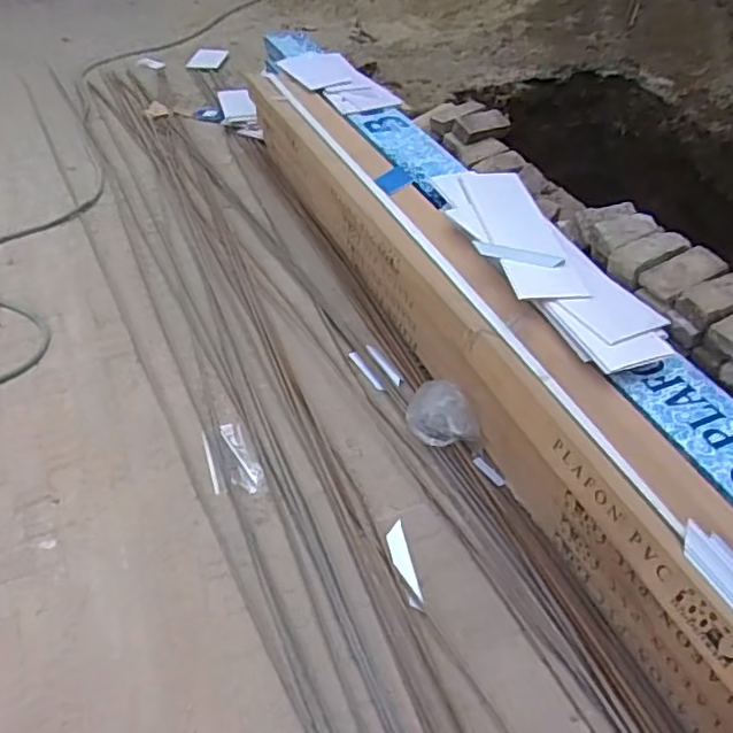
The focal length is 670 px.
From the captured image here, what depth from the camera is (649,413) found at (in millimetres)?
1565

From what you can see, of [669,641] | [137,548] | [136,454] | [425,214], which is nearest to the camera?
[669,641]

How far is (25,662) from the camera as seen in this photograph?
1530 millimetres

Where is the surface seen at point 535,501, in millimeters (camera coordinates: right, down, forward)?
(427, 341, 1687)

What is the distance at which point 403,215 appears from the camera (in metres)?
2.201

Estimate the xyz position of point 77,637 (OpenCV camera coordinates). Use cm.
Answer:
(-66.9, 62.7, 154.9)

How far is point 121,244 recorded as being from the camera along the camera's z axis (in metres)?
2.632

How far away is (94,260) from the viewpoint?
100.17 inches

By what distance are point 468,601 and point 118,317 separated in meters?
1.519

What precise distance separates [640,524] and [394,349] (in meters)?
1.073

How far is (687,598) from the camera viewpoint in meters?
1.260

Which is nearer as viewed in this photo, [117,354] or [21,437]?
[21,437]

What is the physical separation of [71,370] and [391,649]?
135.9 centimetres

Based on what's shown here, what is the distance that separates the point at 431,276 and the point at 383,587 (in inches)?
34.17

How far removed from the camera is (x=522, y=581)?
160.8 centimetres

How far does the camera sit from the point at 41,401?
81.64 inches

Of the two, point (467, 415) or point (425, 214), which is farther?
point (425, 214)

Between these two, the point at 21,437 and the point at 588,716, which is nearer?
the point at 588,716

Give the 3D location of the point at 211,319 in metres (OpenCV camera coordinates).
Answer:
(-0.529, -0.159, 2.292)

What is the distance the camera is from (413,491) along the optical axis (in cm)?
179.9

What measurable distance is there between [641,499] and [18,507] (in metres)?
1.582

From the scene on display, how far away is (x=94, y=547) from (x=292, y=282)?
1.149 meters

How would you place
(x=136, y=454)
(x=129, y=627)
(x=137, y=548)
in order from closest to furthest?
(x=129, y=627), (x=137, y=548), (x=136, y=454)
